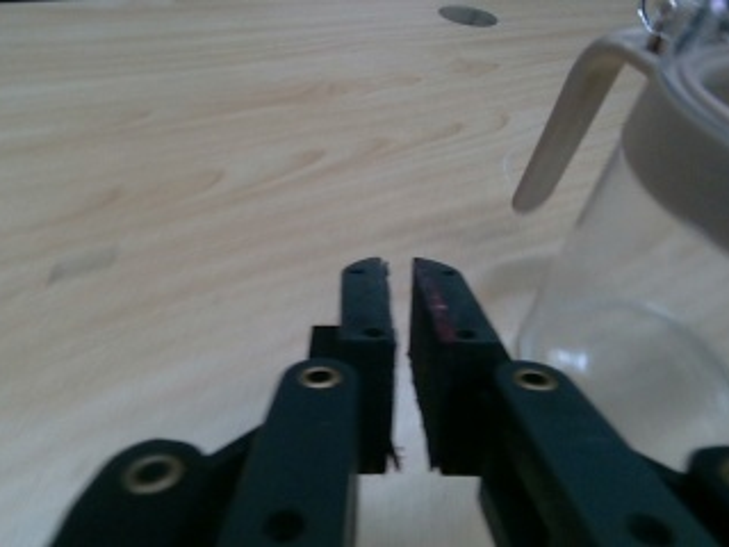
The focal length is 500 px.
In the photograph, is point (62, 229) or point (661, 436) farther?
point (62, 229)

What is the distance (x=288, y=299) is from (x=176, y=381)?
4.6cm

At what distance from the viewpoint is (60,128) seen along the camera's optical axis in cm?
22.7

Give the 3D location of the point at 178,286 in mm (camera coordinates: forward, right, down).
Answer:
(168, -64, 4)

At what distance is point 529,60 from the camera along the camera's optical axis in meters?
0.35

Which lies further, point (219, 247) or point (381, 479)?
point (219, 247)

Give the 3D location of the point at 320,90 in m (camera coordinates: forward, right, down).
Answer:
(0.285, -0.026, -0.106)

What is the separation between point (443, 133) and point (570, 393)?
8.53 inches

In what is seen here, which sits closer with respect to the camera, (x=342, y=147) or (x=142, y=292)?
(x=142, y=292)

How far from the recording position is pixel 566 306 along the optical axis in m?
0.18

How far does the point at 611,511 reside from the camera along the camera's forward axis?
0.160 feet

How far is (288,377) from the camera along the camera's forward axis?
0.232 ft

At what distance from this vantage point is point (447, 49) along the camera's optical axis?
352 millimetres

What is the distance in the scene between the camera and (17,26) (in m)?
0.30

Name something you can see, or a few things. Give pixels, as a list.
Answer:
- jar (686, 229)

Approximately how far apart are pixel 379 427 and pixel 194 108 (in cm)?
22.6

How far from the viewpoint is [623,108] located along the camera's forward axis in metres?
0.32

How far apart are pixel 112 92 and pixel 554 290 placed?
0.24 meters
